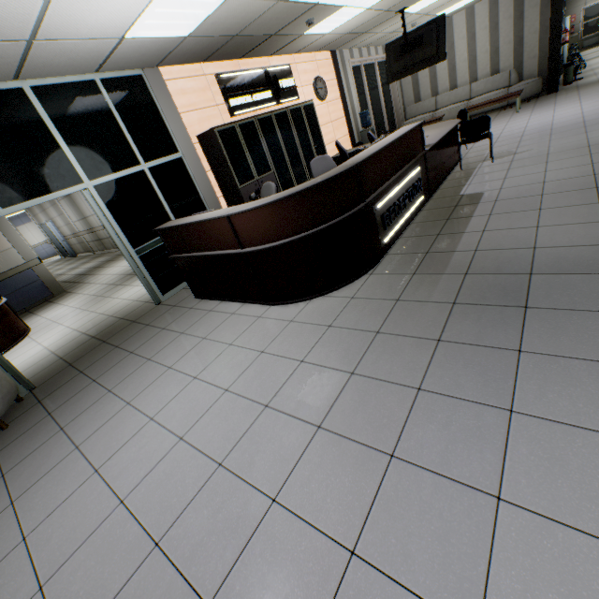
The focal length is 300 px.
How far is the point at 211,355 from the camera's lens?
320 cm

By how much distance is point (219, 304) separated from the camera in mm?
4277

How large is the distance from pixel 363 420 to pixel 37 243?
28.6 m

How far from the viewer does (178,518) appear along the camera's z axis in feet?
5.82

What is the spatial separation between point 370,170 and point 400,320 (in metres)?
1.87

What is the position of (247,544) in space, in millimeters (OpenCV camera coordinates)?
(-267, 1257, 1538)

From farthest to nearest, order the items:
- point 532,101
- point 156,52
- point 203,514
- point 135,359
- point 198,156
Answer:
1. point 532,101
2. point 198,156
3. point 156,52
4. point 135,359
5. point 203,514

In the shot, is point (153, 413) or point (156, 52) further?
point (156, 52)

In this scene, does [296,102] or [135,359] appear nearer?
[135,359]

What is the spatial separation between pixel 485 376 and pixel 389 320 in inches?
36.4

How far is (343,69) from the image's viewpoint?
9070mm

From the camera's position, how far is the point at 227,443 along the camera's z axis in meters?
2.13

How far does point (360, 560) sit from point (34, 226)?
95.7 ft

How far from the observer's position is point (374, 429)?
1847mm

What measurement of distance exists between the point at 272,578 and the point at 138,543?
2.90 ft

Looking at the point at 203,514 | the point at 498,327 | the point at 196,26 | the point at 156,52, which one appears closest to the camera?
the point at 203,514

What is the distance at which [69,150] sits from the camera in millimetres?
4090

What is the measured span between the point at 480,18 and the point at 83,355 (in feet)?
48.9

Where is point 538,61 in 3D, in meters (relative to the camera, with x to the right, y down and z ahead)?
(7.88, -7.85, 9.87)

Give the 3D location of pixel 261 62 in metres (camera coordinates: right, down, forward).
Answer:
(-0.84, -5.24, 6.61)

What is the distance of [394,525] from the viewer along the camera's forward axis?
4.59 ft

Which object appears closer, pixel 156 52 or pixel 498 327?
pixel 498 327

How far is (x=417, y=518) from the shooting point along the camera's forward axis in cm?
139
